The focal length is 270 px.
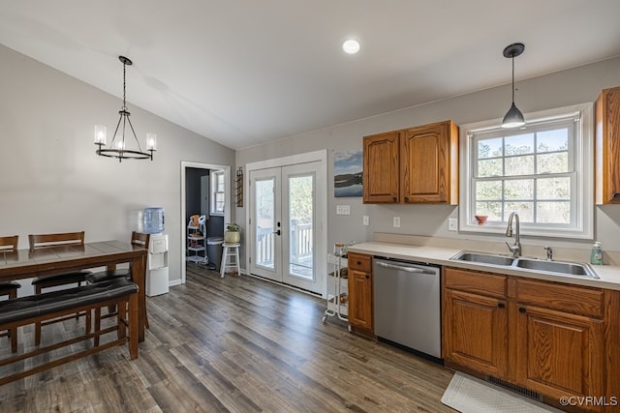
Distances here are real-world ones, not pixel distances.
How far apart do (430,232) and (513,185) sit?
0.88 meters

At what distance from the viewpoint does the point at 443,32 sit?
2.04 m

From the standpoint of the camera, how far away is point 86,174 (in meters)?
3.77

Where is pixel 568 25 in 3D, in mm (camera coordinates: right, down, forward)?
(1756, -1232, 1856)

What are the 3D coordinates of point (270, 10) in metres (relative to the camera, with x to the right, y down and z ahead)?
(-0.30, -1.52, 2.10)

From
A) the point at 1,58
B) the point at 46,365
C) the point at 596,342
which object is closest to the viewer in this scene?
the point at 596,342

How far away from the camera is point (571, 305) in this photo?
177 cm

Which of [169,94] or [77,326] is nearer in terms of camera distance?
[77,326]

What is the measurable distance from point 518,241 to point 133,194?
4894 millimetres

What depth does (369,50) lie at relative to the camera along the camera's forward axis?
2332 millimetres

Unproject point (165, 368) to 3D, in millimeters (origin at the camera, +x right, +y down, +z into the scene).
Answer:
(-1218, 1369, 2295)

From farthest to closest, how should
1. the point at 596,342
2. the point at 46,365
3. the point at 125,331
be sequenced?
1. the point at 125,331
2. the point at 46,365
3. the point at 596,342

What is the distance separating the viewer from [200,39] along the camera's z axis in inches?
100

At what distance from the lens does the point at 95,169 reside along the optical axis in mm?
3842

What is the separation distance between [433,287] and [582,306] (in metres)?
0.90

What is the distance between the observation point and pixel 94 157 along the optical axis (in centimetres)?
383

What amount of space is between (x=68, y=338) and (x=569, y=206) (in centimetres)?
487

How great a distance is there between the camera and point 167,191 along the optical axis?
14.8ft

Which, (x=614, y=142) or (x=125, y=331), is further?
(x=125, y=331)

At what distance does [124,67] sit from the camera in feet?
10.7

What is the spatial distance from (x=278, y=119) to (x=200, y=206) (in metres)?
4.05

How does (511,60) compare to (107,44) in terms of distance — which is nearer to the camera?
(511,60)

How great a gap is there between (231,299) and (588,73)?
4.47 m
